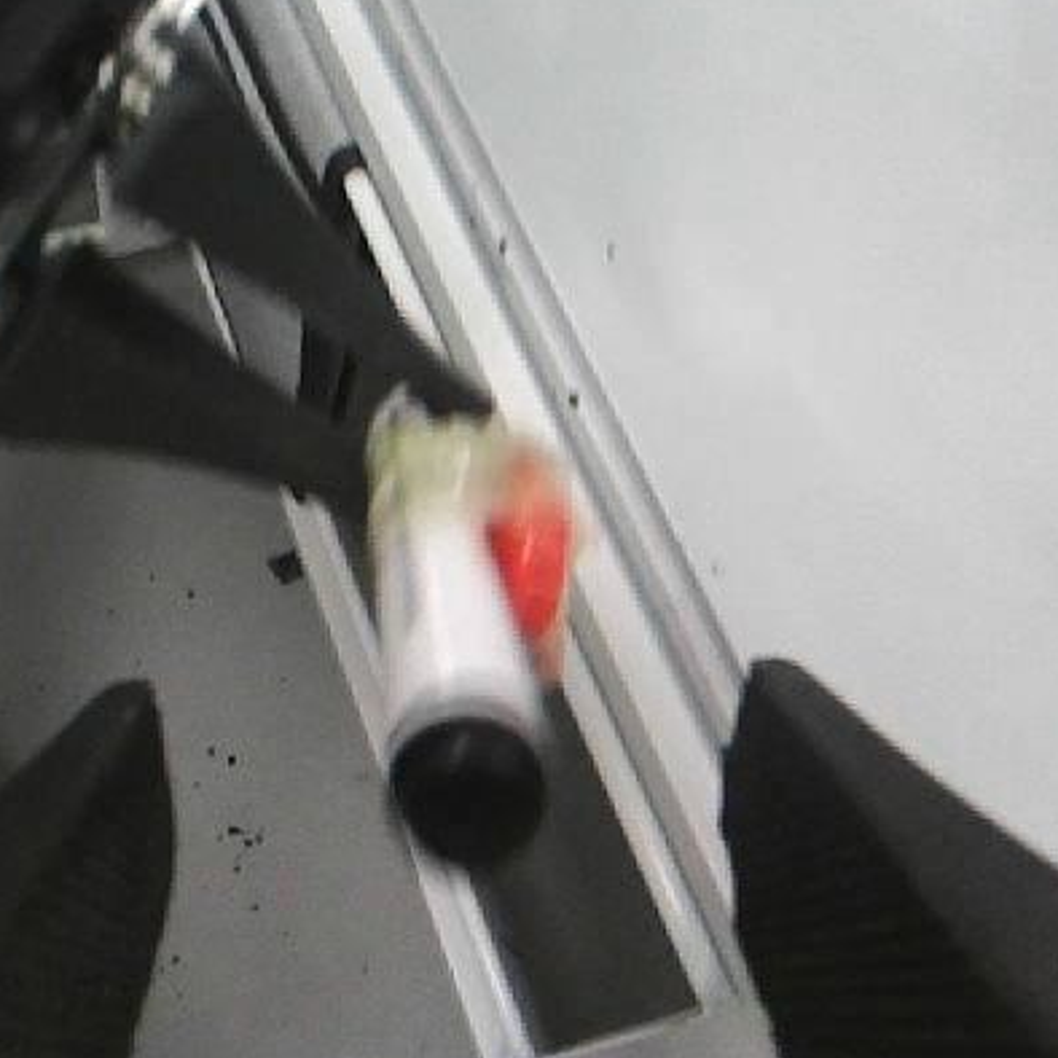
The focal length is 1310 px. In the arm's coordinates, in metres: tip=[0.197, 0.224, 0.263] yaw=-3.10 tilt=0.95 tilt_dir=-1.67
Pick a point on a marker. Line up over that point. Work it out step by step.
Marker: pixel (452, 653)
Where the gripper would land: (466, 766)
Offset right in the image ≈ -0.002 m
Offset up in the image ≈ 0.011 m
Image right, in the arm's axes = (cos(yaw), sin(yaw)) = (cos(-3.10), sin(-3.10)) = (-0.999, -0.042)
Image up, in the arm's axes = (-sin(yaw), cos(yaw)) = (0.042, -0.999)
Move = offset right * image right + offset up * image up = -0.002 * (-0.999, -0.042) + 0.011 * (0.042, -0.999) = (0.002, -0.011) m
New position = tip + move = (0.197, 0.224) + (0.002, -0.011) = (0.199, 0.213) m
Distance to move = sqrt(0.002^2 + (-0.011)^2) = 0.011 m
Already lined up (within 0.02 m)? 0.011 < 0.02, so yes
